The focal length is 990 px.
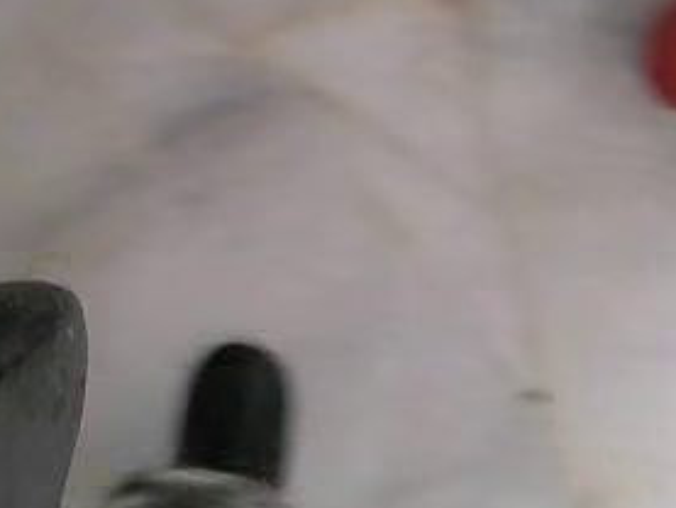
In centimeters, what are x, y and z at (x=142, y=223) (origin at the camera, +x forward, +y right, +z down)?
(66.8, -13.6, -2.2)

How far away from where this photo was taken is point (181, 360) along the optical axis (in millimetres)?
644

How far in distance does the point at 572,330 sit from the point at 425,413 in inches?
4.20

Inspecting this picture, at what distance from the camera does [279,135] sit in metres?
0.673

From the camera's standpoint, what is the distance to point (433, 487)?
63.1 cm

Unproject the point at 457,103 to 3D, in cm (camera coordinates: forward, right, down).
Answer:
(67.8, 7.8, -10.3)

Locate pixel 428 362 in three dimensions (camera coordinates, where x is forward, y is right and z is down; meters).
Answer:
(0.640, 0.054, 0.068)

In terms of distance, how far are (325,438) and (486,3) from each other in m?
0.320

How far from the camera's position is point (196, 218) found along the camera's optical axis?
665mm

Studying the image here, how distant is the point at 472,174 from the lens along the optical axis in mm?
666

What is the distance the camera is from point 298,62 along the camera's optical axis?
68.4 cm

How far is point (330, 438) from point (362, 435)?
20mm

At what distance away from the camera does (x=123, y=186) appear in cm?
67.9

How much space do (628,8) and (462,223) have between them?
0.713 ft

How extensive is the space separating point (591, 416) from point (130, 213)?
33.0 centimetres

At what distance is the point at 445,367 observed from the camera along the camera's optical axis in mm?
639

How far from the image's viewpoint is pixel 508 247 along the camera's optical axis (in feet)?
2.141

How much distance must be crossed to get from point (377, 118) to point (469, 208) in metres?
0.087
